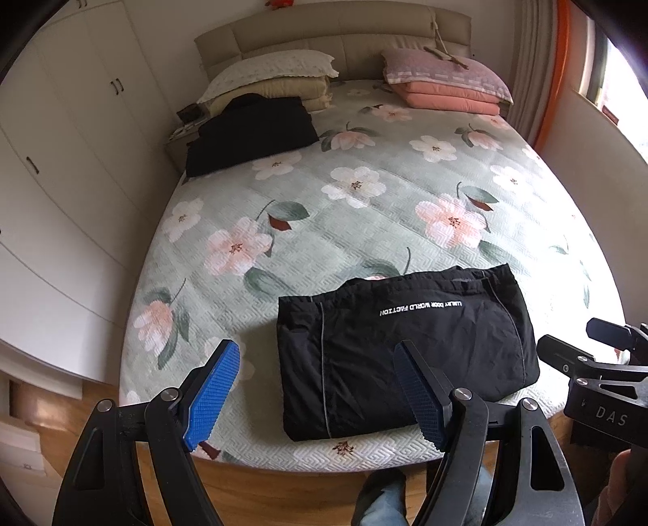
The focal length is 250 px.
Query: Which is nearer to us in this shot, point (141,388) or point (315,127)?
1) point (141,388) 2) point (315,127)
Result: 1
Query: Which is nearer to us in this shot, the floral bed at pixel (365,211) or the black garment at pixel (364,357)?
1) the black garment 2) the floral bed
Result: 1
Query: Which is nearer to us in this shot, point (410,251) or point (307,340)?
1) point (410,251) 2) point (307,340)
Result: 2
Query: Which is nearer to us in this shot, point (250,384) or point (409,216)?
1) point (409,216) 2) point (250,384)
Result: 2
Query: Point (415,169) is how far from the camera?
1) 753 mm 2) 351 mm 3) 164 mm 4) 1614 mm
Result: 1
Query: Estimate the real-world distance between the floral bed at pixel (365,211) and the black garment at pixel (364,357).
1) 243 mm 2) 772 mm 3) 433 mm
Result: 3
